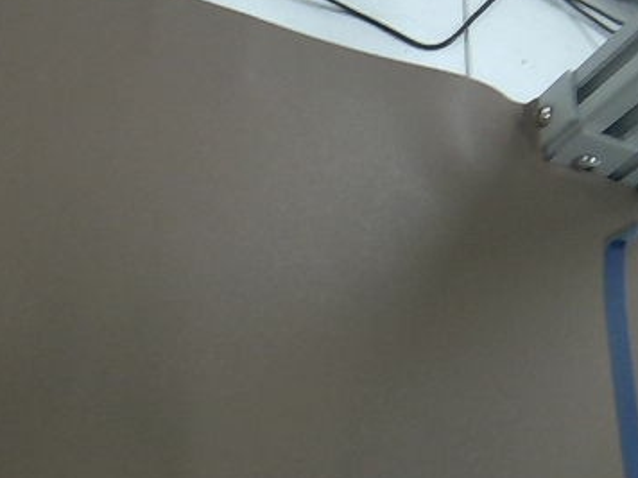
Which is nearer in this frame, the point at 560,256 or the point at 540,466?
the point at 540,466

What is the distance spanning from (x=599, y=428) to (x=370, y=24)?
0.303 metres

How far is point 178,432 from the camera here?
9.53 inches

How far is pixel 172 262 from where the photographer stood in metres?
0.268

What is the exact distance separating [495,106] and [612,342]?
0.108 metres

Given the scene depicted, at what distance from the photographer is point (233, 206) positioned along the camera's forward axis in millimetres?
287

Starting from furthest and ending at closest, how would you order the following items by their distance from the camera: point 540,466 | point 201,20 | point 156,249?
point 201,20 > point 540,466 > point 156,249

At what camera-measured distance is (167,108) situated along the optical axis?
29.6cm

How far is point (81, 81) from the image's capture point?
286 mm

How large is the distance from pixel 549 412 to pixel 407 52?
0.286 metres

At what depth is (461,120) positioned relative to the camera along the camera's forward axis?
0.353m

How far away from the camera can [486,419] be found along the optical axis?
28.8 centimetres

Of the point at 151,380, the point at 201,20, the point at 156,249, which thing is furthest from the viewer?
the point at 201,20

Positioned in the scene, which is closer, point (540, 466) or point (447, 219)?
point (540, 466)

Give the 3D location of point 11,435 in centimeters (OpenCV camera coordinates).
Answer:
(-8.5, 5.5, 22.2)

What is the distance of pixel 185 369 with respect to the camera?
0.252 m

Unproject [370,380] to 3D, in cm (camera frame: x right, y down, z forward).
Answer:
(1.6, 4.6, 27.7)

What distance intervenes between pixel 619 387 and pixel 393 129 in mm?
127

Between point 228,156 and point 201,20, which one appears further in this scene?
point 201,20

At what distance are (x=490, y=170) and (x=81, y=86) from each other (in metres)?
0.164

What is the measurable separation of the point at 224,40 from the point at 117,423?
15.8 cm

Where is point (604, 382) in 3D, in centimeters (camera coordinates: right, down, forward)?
(10.3, 5.2, 31.6)

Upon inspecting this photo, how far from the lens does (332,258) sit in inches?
11.55
